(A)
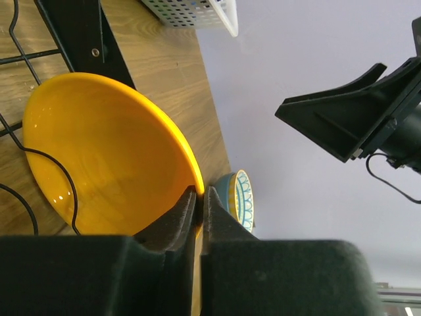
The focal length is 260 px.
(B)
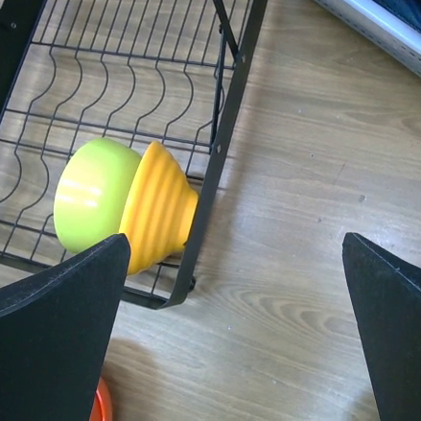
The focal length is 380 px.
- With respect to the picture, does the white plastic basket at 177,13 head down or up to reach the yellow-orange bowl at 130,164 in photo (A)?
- down
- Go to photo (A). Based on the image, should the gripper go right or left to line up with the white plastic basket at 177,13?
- left
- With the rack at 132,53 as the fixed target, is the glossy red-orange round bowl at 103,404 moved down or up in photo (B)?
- up
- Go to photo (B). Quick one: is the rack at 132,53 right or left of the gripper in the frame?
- left
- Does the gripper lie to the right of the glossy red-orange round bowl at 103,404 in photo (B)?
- yes
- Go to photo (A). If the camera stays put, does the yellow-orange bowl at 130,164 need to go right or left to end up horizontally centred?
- right
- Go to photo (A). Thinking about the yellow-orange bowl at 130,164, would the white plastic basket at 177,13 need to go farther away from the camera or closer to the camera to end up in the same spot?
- closer
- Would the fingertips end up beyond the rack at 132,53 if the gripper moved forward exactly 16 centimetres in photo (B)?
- no
